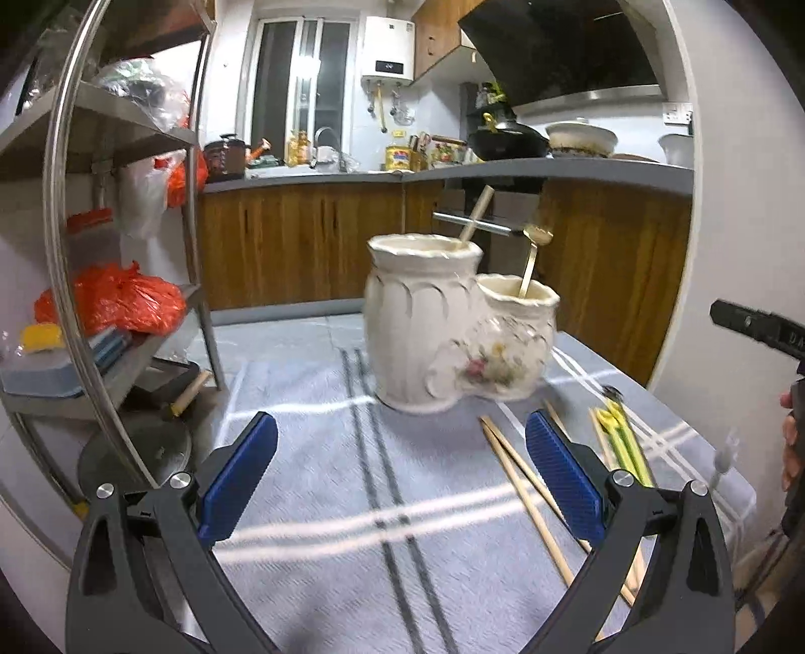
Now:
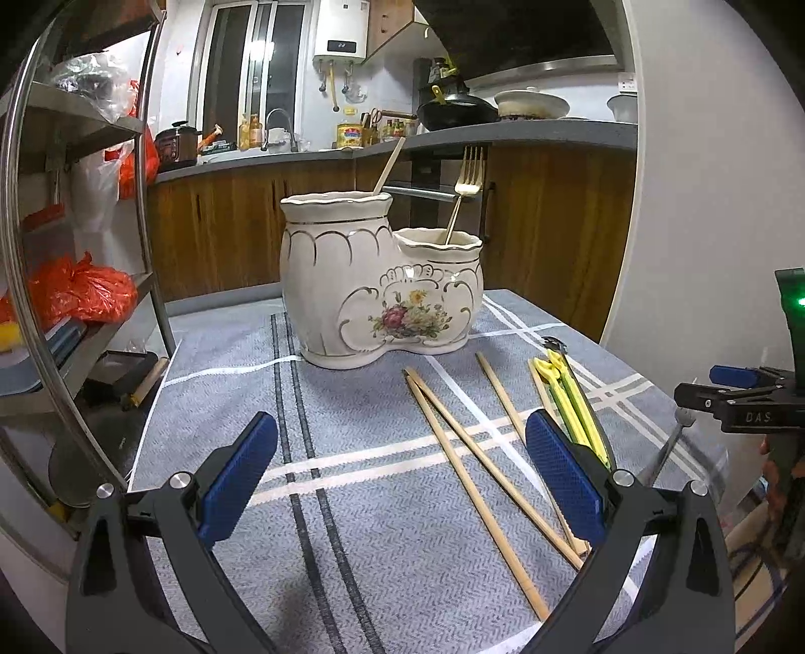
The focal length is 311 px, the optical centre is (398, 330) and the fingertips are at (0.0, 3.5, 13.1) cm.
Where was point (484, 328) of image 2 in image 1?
[548, 374]
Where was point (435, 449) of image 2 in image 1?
[514, 497]
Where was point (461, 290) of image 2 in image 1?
[539, 343]
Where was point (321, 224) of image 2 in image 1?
[416, 275]
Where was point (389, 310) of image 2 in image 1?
[472, 361]
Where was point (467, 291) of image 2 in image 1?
[544, 345]
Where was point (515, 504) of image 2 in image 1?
[581, 547]
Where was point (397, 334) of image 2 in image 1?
[474, 382]
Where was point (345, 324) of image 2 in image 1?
[431, 374]
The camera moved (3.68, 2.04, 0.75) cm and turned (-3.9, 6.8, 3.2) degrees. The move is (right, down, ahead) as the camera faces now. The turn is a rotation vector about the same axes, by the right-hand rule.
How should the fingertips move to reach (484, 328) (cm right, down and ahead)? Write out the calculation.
Same point in image 1: (548, 374)
Lens distortion: too large to triangulate
Depth by eye ≈ 31.8 cm
Right of the camera ≈ 9.0 cm
Down from the camera ≈ -0.2 cm
From the fingertips = (right, down, depth) - fingertips = (9.0, -0.2, 31.8) - (0.0, 3.5, 13.1) = (9.0, -3.7, 18.7) cm
If I closed now, would that point be between the fingertips? no
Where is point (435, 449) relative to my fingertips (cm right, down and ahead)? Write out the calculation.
Same point in image 1: (514, 497)
Lens distortion: too large to triangulate
Depth by eye ≈ 17.7 cm
Right of the camera ≈ 2.3 cm
Down from the camera ≈ 7.2 cm
From the fingertips = (right, down, depth) - fingertips = (2.3, 7.2, 17.7) - (0.0, 3.5, 13.1) = (2.3, 3.7, 4.6) cm
If I closed now, would that point be between the fingertips? no
